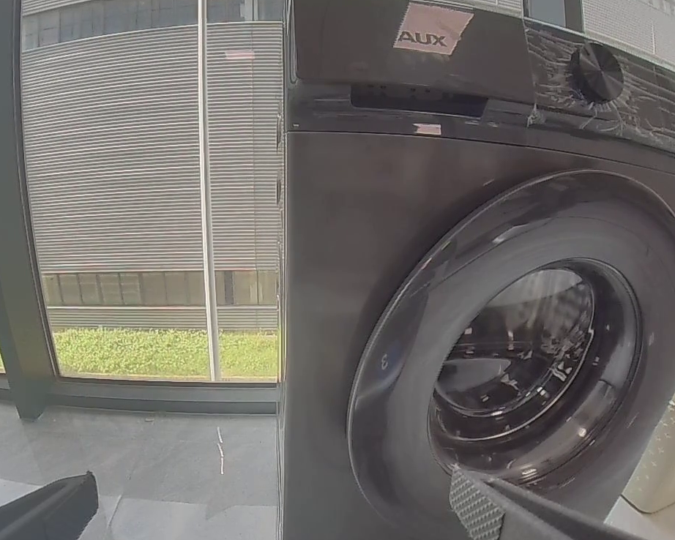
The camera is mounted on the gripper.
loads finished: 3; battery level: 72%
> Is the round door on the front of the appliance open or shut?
It looks shut
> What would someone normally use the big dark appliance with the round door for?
It is normally used for washing clothes.
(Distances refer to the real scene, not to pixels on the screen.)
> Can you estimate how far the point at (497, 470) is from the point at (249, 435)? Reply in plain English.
In the real scene, the point at (249, 435) and the point at (497, 470) are separated by 66.4 centimetres, point to point.
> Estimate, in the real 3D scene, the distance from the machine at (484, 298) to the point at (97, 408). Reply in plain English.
Measured in 3D, the distance from the machine at (484, 298) to the point at (97, 408) is 108.2 centimetres.
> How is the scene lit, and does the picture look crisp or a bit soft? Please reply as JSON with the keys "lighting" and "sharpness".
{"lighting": "daylight", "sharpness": "a bit soft"}
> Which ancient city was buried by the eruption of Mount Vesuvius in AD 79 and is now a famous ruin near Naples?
Pompeii was buried by that eruption.
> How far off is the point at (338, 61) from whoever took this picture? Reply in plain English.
From the viewpoint of this photo, the point at (338, 61) is 27.7 centimetres away.
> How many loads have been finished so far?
So far, 3 loads have been finished.
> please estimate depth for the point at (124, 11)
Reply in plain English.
The distance from the camera to the point at (124, 11) is 74.2 centimetres.
